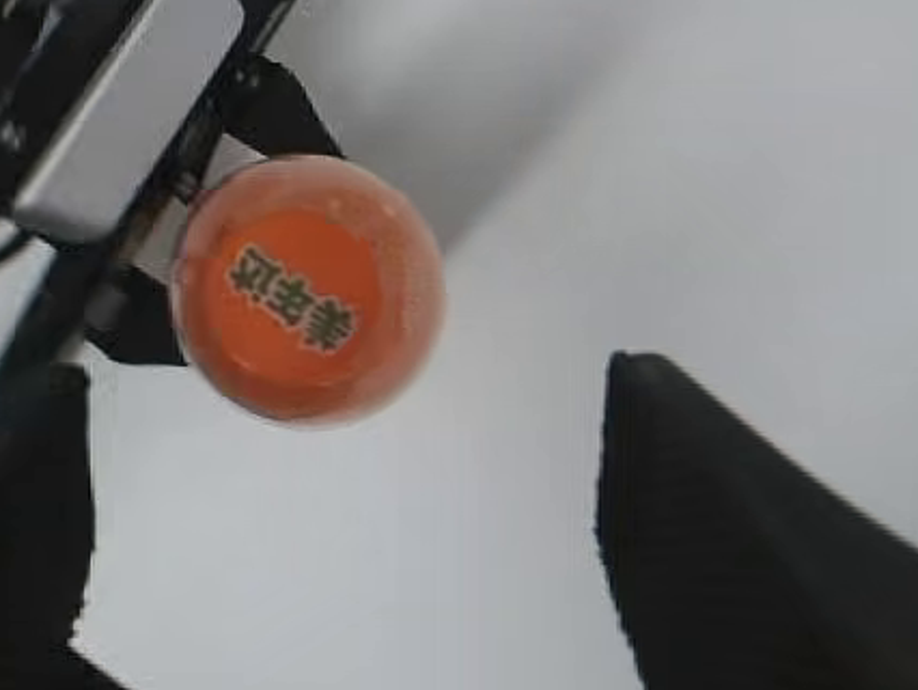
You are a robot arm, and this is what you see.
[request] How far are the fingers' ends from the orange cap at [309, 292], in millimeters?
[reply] 54
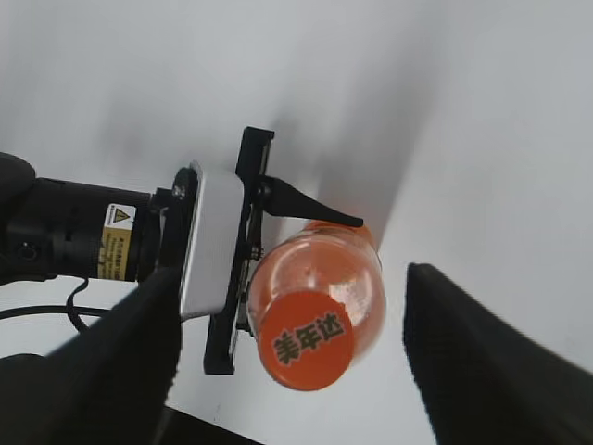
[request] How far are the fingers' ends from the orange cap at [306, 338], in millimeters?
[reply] 24
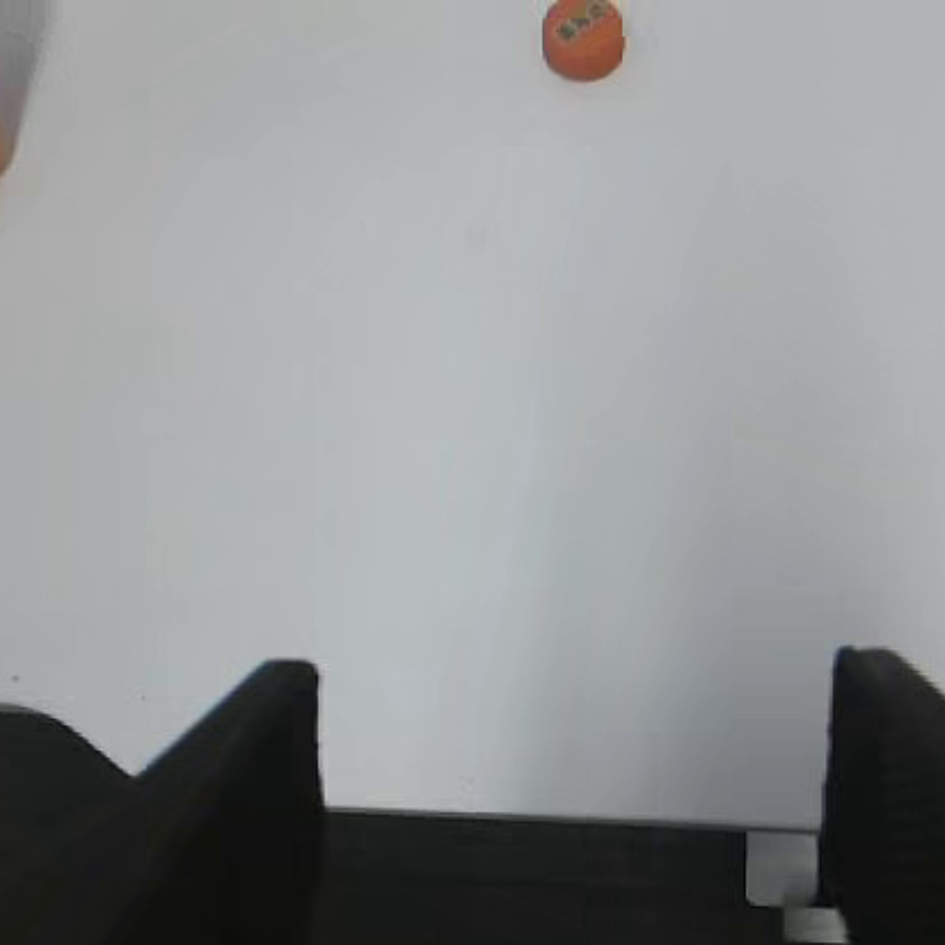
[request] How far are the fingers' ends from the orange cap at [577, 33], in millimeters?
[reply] 322
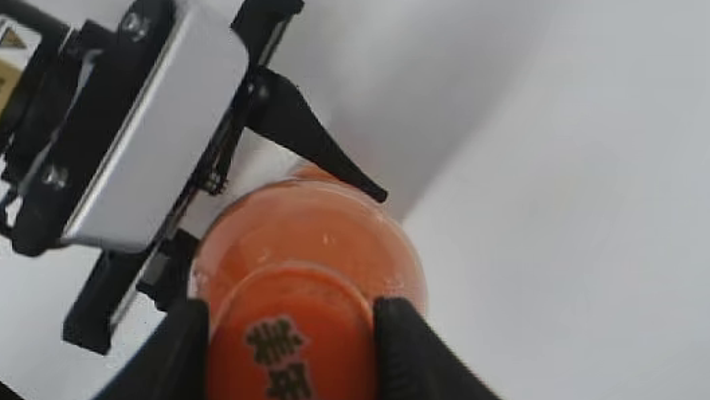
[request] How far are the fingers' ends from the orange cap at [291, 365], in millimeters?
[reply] 16
